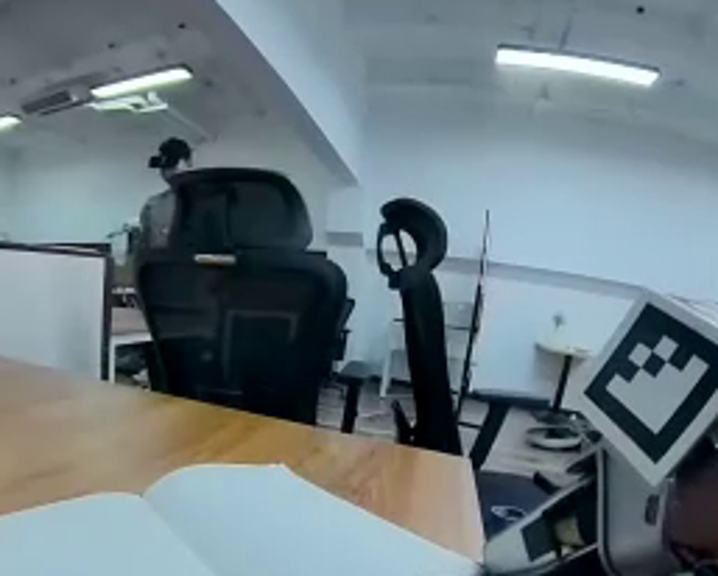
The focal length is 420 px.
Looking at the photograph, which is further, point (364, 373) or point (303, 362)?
point (364, 373)

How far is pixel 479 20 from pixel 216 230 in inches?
141.65

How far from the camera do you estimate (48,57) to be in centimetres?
369.7

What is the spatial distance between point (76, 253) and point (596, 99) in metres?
4.783

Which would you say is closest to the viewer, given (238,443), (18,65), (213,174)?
(238,443)

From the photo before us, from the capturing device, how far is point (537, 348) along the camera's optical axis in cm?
428.0

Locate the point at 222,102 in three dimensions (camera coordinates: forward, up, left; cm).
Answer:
(460.5, 215.9, 145.7)

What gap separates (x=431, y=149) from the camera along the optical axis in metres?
4.478

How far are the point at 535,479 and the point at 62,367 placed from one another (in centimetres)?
118.3

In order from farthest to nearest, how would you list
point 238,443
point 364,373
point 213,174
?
point 364,373, point 213,174, point 238,443

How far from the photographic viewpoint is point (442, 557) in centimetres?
25.4

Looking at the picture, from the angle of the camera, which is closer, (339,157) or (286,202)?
(286,202)

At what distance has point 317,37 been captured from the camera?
115.79 inches

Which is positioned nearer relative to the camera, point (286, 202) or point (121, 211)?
point (286, 202)

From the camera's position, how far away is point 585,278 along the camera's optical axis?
13.932 ft

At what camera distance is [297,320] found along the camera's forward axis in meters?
0.883

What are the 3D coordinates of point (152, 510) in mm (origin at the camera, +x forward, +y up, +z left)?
(243, -153, 142)

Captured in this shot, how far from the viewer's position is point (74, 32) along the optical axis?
3401mm

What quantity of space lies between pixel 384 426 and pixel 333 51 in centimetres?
296.7

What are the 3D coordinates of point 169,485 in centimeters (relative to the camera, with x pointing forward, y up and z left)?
(28.7, -15.5, 14.9)

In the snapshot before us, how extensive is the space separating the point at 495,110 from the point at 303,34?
2.422 metres

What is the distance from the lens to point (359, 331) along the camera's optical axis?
14.399 feet

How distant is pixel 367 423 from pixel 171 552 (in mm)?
3118
